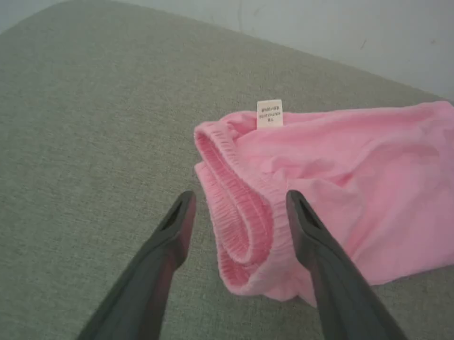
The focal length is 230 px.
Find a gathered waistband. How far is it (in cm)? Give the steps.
Location: (237, 213)
Edges: (231, 140), (267, 290)
Size in the image = √((267 - 231)² + (290 - 140)²) = 154 px
Physical size ≈ 9.0 cm
Distance from the camera = focal length · physical size / size in the image = 230 · 9.0 / 154 = 13.4 cm
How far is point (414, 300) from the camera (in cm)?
17.1
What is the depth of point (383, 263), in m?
0.166
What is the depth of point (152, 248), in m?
0.074
